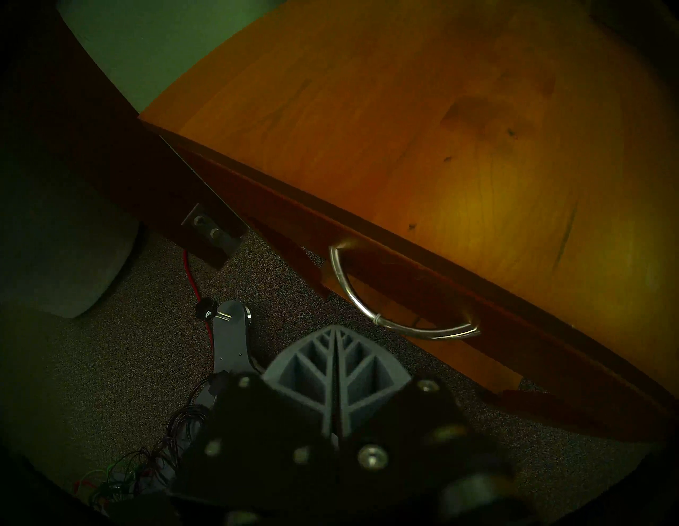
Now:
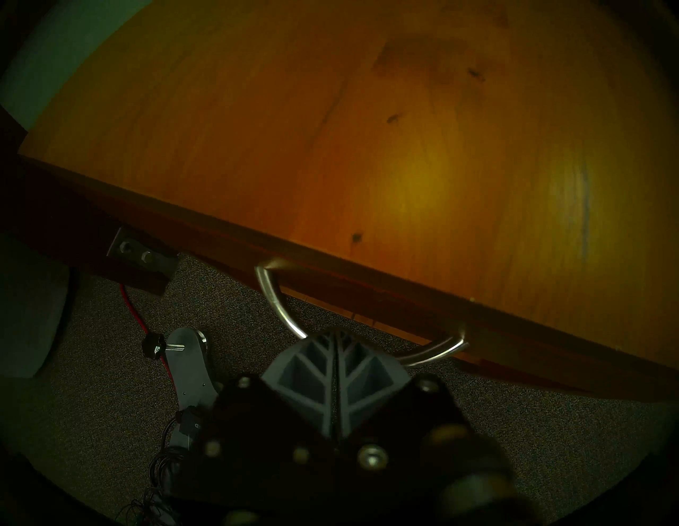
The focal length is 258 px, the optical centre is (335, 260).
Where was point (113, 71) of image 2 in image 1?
[242, 77]
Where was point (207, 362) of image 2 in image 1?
[247, 335]
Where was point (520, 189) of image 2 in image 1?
[521, 215]
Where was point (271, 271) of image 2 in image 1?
[340, 250]
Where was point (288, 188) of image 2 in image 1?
[374, 192]
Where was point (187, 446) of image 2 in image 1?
[211, 407]
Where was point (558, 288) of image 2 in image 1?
[532, 276]
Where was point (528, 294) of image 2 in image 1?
[510, 276]
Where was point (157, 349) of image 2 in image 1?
[208, 314]
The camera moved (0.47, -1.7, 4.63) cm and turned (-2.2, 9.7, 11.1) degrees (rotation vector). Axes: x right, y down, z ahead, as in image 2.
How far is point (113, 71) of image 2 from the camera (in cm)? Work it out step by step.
Match in image 1: (242, 77)
Lens distortion: too large to triangulate
Estimated depth: about 12.2 cm
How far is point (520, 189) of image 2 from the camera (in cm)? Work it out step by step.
Match in image 1: (521, 215)
Lens distortion: too large to triangulate
Estimated depth: about 6.3 cm
